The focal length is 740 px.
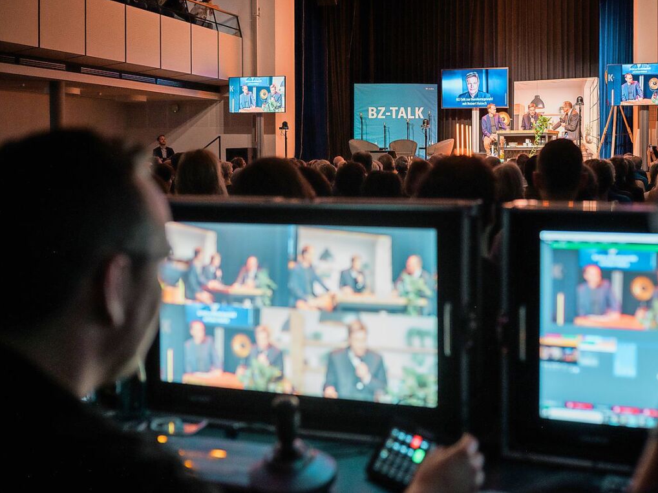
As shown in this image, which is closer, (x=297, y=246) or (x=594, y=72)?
(x=297, y=246)

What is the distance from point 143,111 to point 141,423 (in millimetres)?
15198

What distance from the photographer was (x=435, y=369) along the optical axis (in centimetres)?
128

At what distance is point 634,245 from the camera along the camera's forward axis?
1.20 meters

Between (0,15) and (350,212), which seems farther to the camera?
(0,15)

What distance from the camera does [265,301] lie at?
1357 millimetres

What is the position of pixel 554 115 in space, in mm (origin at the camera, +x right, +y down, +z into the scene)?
(4496, -2599, 14644)

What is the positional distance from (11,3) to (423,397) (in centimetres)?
988

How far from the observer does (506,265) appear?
1.28 metres

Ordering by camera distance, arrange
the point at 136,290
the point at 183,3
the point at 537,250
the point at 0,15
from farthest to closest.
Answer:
1. the point at 183,3
2. the point at 0,15
3. the point at 537,250
4. the point at 136,290

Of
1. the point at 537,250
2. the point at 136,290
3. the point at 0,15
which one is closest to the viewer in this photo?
the point at 136,290

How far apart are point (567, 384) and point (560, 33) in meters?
15.9

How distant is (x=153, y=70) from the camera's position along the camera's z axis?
41.0ft

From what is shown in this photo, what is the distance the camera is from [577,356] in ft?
4.07

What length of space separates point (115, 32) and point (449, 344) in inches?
438

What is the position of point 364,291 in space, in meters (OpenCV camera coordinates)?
(0.06, 0.08, 1.30)

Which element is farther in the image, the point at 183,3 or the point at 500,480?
the point at 183,3

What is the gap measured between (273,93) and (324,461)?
12.6 meters

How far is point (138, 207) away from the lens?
0.92 meters

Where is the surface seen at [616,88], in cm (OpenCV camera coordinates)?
(492, -271, 1260)

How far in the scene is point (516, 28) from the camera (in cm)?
1618

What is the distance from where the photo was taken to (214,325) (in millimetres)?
1400

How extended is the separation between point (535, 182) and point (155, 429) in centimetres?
266
